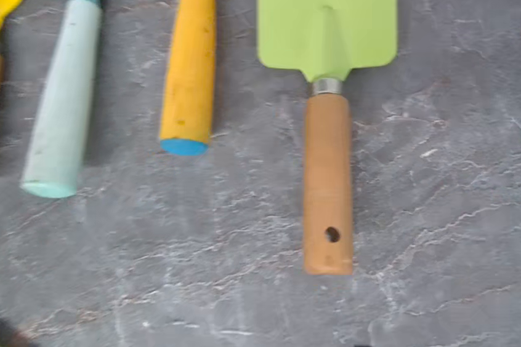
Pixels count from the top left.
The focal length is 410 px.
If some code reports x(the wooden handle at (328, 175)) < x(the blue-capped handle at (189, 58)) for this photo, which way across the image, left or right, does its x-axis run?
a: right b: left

b

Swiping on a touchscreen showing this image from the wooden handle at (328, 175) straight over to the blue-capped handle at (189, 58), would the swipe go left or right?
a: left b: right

a

